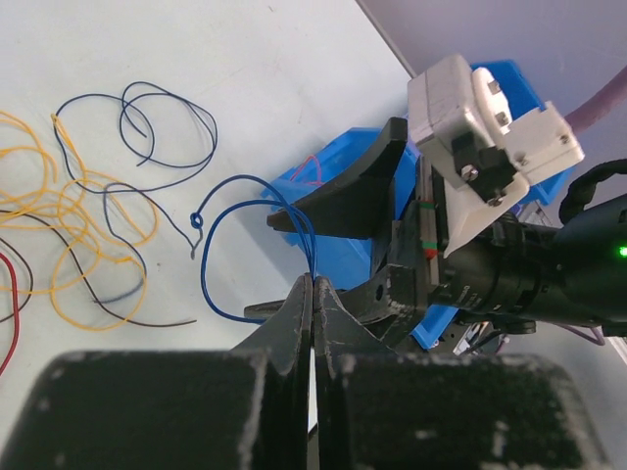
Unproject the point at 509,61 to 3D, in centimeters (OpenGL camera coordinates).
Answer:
(31.3, 28.7, -61.5)

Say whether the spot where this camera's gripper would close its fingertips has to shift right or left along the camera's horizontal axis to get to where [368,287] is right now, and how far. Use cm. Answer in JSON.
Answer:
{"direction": "right", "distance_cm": 2.7}

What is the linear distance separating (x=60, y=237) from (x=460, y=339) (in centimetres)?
51.3

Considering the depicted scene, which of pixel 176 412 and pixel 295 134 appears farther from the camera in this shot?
pixel 295 134

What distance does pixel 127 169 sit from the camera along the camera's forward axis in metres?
0.410

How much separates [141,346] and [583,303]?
36.4cm

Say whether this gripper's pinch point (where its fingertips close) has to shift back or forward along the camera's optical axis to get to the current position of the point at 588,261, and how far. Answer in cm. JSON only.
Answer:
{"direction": "forward", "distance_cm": 2.0}

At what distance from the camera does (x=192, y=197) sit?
43.4 cm

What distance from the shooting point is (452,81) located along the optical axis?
144mm

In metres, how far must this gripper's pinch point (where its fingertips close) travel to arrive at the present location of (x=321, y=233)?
0.144

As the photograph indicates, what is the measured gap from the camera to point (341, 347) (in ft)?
0.263

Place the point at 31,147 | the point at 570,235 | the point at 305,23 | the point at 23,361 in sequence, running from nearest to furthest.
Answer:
the point at 570,235 < the point at 23,361 < the point at 31,147 < the point at 305,23

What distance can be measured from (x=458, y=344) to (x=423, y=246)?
0.437m

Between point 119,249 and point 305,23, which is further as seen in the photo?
point 305,23

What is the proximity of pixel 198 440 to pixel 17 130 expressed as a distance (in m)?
0.461

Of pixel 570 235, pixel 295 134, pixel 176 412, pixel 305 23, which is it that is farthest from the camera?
pixel 305 23

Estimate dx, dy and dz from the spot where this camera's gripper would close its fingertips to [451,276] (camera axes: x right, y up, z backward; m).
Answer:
(0.067, -0.001, -0.036)

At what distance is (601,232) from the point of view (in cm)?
16.3

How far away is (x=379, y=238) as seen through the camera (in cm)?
26.2

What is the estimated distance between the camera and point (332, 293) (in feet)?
0.400

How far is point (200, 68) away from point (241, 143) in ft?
0.361

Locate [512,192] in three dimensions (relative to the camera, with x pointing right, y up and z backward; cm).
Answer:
(7.5, 1.7, -14.6)

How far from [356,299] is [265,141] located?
35.4 centimetres

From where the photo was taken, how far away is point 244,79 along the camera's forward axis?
0.507 metres

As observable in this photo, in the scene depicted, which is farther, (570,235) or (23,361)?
(23,361)

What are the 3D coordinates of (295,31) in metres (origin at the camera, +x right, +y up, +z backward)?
(-0.032, 0.309, -0.570)

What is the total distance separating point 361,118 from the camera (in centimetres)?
58.4
